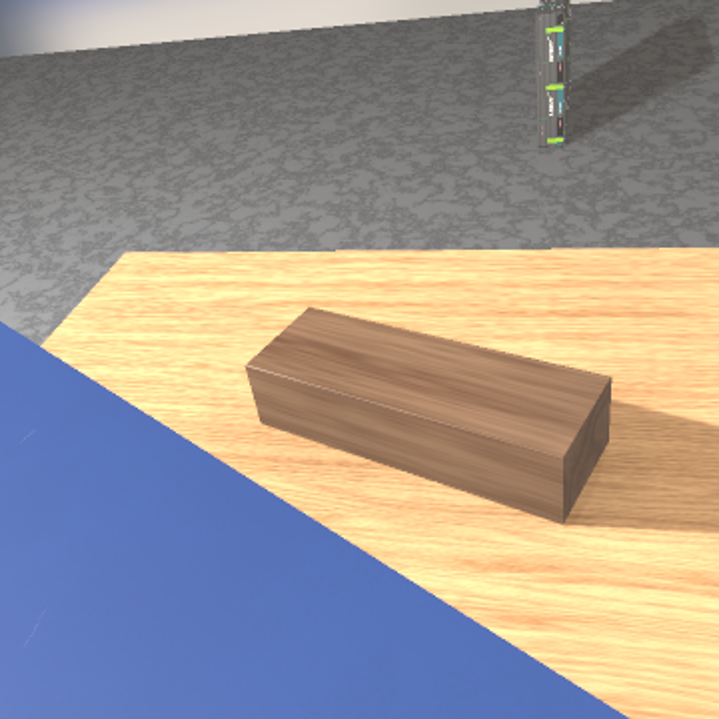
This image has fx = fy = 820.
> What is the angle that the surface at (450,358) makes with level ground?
0 degrees
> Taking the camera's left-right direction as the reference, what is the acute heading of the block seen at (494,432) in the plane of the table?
32 degrees
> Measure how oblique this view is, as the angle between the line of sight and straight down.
54 degrees
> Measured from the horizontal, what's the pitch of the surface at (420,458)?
90 degrees
